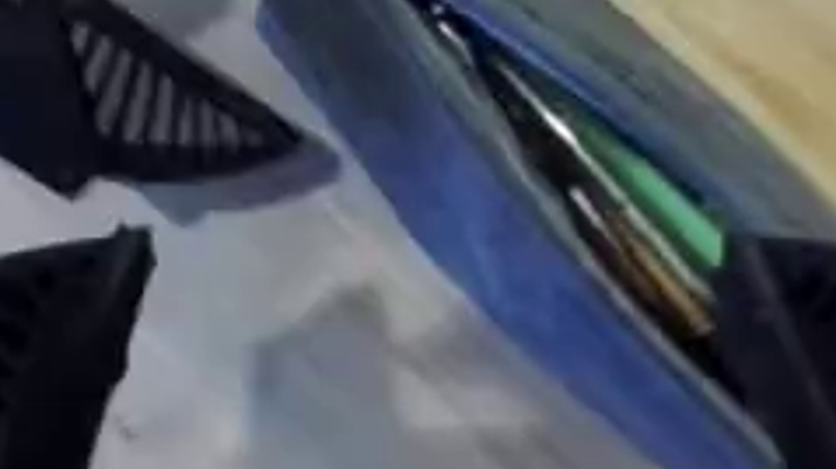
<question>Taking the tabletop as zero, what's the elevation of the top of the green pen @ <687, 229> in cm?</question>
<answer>8.5</answer>
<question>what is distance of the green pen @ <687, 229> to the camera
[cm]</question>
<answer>32.3</answer>
